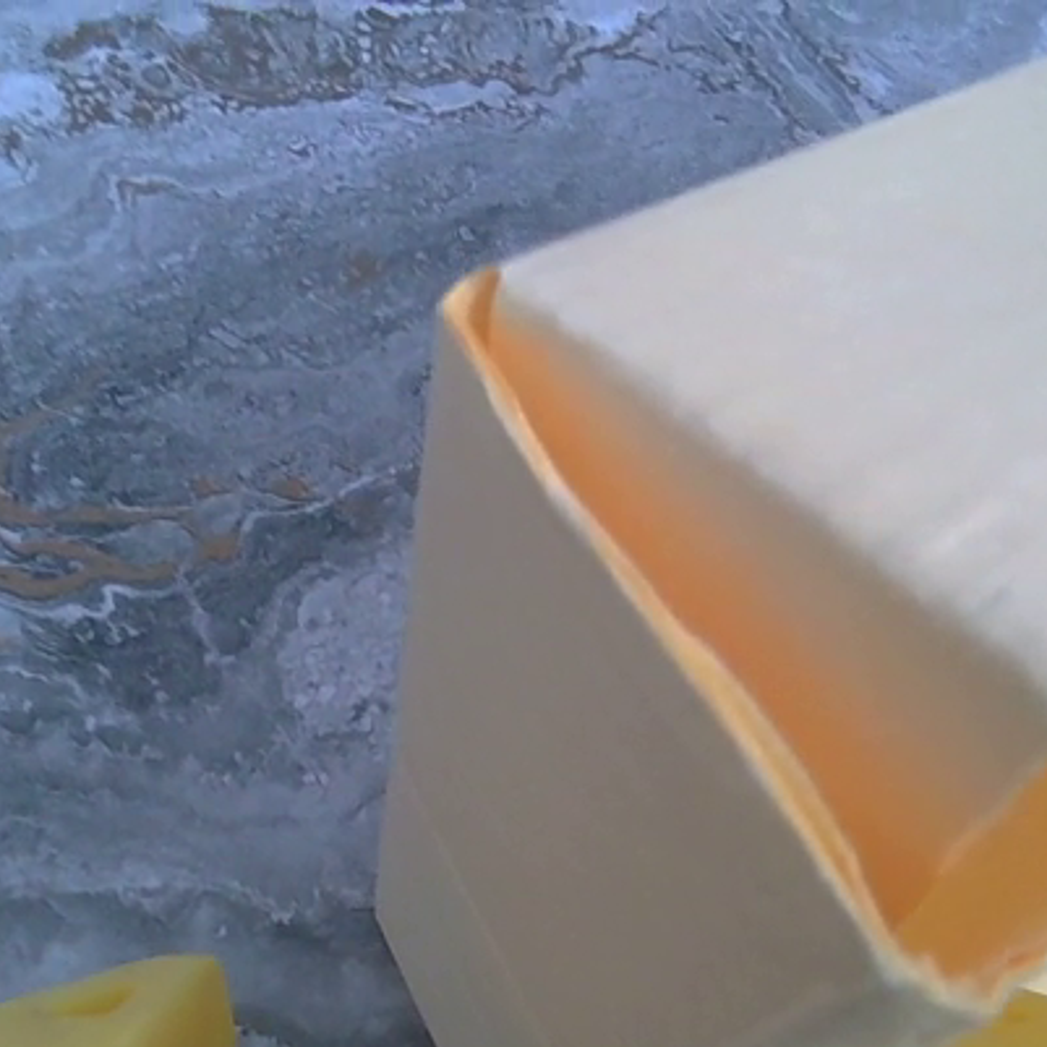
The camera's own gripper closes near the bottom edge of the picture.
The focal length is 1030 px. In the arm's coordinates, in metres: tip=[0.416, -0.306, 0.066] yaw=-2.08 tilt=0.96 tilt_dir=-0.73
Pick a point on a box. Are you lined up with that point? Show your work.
Box: pixel (664, 787)
Spot straight below the gripper: (533, 1013)
Error right in the picture ≈ -0.007 m (measured parallel to the ground, though from here the point appears right of the landing spot)
Error up in the picture ≈ 0.006 m
Picture right, in the arm's axes = (cos(yaw), sin(yaw)) = (cos(-2.08), sin(-2.08)) = (-0.487, -0.873)
Picture up, in the arm's axes = (-sin(yaw), cos(yaw)) = (0.873, -0.487)
Move = error right · picture right + error up · picture up = -0.007 · (-0.487, -0.873) + 0.006 · (0.873, -0.487) = (0.009, 0.003) m
Target = tip + move = (0.416, -0.306) + (0.009, 0.003) = (0.425, -0.303) m
Distance to move = √(0.009² + 0.003²) = 0.009 m
Lined up (within 0.02 m)? 0.009 < 0.02, so yes
